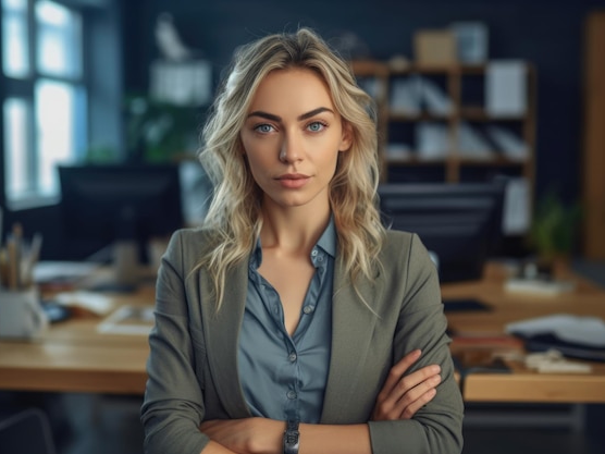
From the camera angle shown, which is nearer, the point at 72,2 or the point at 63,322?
the point at 63,322

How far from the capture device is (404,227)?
7.54 feet

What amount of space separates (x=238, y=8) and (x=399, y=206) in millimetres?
5648

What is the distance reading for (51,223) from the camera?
5.92 meters

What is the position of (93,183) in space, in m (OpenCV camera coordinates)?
(-0.78, -0.16, 2.78)

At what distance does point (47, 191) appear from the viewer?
6.24 m

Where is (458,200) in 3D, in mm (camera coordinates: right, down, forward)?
(479, -80, 2309)

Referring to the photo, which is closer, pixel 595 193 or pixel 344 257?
pixel 344 257

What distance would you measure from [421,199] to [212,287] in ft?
3.54

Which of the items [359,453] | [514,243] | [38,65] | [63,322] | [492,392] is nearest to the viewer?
[359,453]

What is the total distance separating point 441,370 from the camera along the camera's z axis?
135cm

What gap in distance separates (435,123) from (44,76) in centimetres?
348

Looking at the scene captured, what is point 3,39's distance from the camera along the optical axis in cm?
488

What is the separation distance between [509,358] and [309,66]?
0.91 m

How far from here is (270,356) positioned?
1.34 meters

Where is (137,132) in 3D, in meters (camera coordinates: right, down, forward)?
(-1.35, -0.77, 6.13)

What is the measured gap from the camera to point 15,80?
5.40 metres

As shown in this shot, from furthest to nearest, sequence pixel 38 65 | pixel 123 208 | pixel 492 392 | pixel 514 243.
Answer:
pixel 514 243 → pixel 38 65 → pixel 123 208 → pixel 492 392

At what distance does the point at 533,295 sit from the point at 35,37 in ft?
15.0

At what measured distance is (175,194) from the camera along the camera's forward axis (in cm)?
278

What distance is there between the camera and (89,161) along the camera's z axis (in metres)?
5.90

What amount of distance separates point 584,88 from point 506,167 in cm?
112

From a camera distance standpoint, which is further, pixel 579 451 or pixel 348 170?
pixel 579 451
